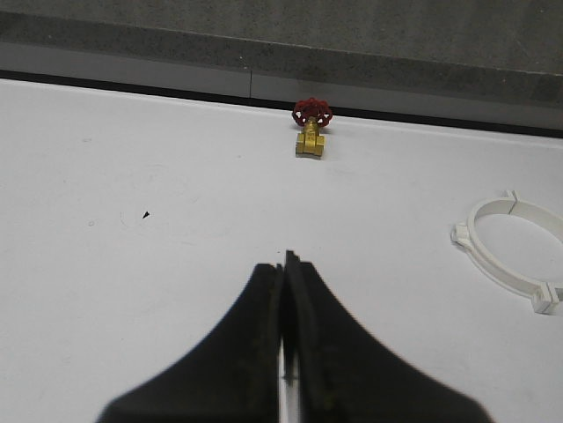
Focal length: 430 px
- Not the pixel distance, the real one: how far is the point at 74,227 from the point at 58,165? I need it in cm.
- About 10.2 centimetres
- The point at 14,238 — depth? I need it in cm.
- About 40.5 centimetres
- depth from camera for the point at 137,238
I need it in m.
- About 0.418 metres
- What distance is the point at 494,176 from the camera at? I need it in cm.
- About 53.8 centimetres
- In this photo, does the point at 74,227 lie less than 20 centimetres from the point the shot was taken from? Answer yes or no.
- No
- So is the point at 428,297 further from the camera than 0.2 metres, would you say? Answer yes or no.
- Yes
